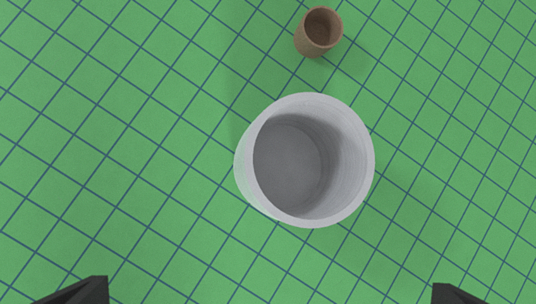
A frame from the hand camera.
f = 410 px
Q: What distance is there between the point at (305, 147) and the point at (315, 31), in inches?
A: 3 inches
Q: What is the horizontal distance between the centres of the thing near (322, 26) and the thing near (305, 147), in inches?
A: 4 inches
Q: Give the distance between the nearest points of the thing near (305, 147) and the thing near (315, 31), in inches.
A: 2 inches
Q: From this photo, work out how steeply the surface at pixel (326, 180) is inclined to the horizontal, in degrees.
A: 86 degrees
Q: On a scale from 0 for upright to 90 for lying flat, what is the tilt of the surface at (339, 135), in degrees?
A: 1 degree
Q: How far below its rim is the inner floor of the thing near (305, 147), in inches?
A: 3 inches
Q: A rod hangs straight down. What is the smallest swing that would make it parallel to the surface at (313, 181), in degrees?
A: 90 degrees
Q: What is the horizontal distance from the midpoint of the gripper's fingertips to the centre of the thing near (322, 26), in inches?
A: 6 inches
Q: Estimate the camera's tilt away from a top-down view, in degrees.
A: 13 degrees
